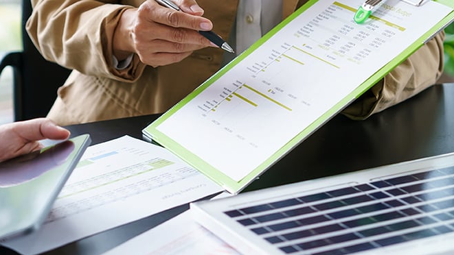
1. what is distance of the printed document on desk at pixel 115,193 to the camera
[cm] No need to be exact. Number only.
119
2. depth of the solar panel cell grid
[cm] No need to be exact. Number only.
106
3. what is distance of the tablet screen to the camera
[cm] No need to be exact. Number only.
110
